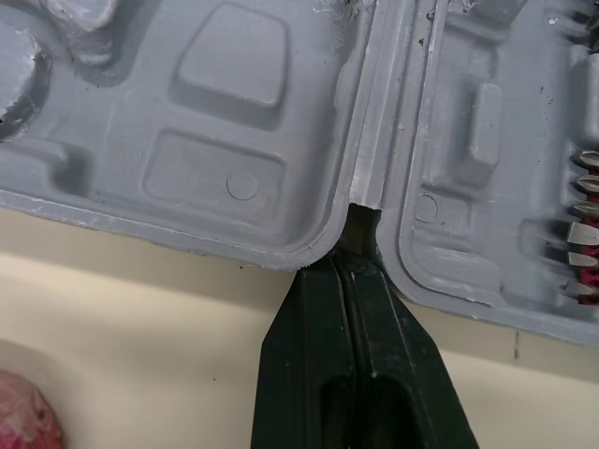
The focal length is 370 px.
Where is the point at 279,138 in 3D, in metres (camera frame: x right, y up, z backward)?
(-0.006, 0.024, -0.099)

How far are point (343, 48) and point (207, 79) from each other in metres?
0.04

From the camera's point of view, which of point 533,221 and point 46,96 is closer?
point 46,96

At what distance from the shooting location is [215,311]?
0.09m

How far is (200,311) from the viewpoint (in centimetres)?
9.3

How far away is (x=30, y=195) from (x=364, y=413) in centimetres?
7.2

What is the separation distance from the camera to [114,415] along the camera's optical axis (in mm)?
87

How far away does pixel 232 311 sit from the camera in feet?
0.31

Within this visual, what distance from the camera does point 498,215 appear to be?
108 mm

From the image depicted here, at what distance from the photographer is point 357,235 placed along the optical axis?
9.5 centimetres

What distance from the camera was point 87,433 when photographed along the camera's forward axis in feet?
0.28

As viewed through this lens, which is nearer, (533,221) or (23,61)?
(23,61)

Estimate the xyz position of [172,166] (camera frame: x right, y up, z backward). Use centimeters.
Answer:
(-3.3, 1.5, -9.2)

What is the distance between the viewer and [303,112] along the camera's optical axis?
0.10m

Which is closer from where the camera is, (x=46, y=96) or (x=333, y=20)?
(x=46, y=96)

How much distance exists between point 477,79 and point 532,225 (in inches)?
1.87

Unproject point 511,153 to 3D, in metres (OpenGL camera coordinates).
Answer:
(0.064, 0.022, -0.112)

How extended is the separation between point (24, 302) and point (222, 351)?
0.05 meters

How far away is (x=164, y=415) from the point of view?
0.291 ft
